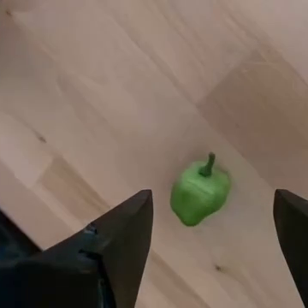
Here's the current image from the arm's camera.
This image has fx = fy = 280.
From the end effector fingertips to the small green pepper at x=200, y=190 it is 0.035 meters.
